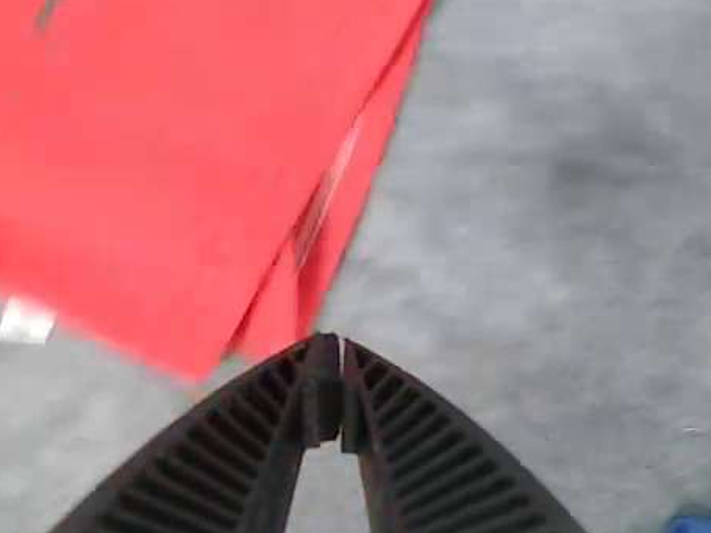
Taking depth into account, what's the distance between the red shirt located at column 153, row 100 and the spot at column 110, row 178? Close to 2.8 centimeters.
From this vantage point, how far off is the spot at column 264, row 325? Close to 23.4 centimeters.
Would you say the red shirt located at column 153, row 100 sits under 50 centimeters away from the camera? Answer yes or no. yes
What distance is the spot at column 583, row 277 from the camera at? It's roughly 23.5 centimeters from the lens.
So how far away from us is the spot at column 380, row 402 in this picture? Roughly 11.7 centimeters from the viewpoint.
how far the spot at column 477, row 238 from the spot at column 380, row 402 I get 12.3 centimeters.
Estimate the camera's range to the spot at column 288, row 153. Somewhere near 21.9 centimeters.
